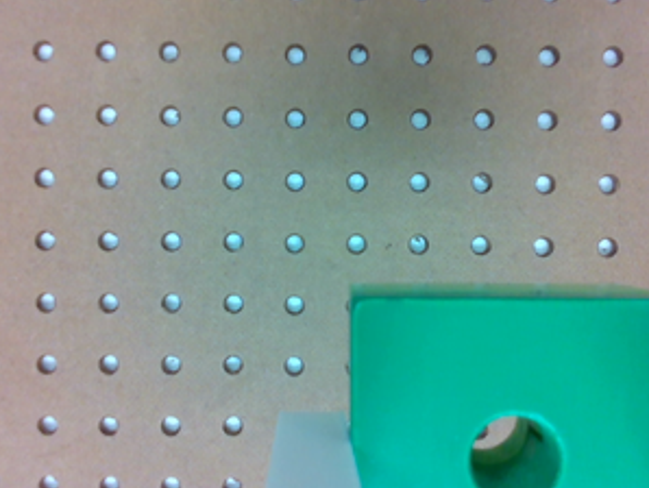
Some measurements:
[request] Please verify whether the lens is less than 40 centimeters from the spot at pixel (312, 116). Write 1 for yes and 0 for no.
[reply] 1
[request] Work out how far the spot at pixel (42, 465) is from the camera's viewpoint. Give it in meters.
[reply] Somewhere near 0.266 meters.
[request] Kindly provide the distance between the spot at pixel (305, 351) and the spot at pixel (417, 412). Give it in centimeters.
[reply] Straight line: 14.5 centimeters.
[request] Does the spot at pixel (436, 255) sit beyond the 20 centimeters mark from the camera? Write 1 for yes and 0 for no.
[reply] 1
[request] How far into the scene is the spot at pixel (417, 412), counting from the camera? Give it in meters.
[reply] It's about 0.117 meters away.
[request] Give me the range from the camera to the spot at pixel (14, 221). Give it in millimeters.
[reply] Estimated at 260 millimeters.
